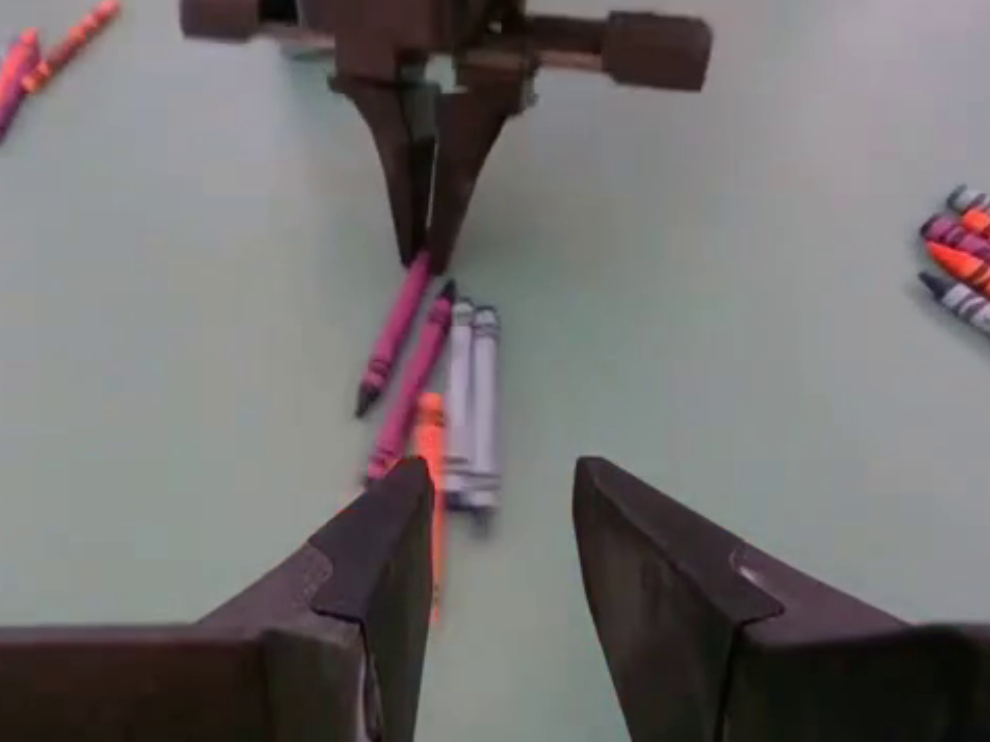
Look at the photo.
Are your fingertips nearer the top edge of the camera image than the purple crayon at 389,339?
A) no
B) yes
A)
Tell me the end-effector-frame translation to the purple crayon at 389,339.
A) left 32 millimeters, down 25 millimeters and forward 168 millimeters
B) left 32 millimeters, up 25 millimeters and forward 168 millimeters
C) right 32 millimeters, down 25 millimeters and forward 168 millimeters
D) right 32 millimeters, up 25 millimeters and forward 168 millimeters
A)
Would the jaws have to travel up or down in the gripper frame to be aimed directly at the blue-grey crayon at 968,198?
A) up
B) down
A)
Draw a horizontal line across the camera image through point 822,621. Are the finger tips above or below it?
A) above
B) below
A)
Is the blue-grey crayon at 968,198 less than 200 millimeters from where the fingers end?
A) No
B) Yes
A)
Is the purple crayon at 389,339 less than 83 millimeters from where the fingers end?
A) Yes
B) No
B)
